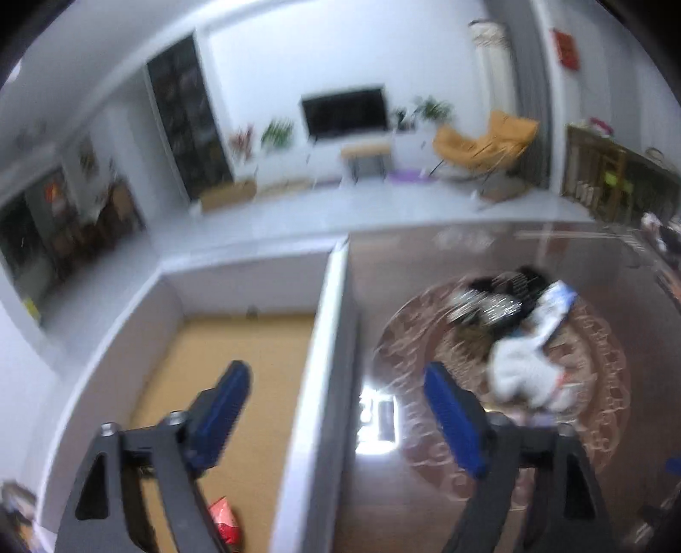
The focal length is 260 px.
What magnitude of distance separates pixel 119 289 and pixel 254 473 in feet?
8.964

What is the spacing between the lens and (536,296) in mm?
286

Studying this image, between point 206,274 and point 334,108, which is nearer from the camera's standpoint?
point 206,274

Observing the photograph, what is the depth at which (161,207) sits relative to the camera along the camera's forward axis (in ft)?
11.977

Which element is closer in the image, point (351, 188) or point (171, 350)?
point (171, 350)

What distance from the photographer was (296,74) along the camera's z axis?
7.515 feet

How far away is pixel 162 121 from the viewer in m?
2.563

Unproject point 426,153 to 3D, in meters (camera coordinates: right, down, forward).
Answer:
(0.933, -1.353, 2.558)

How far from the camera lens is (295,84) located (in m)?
2.366

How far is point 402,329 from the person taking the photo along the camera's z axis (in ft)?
1.094

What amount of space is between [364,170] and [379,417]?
2753mm

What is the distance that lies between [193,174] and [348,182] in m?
2.170

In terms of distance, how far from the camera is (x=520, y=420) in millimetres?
193

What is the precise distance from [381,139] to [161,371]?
2863mm

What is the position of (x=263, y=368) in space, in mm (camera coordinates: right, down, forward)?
(-95, 113, 301)

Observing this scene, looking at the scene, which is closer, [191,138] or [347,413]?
[347,413]

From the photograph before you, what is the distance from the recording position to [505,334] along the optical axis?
265 millimetres
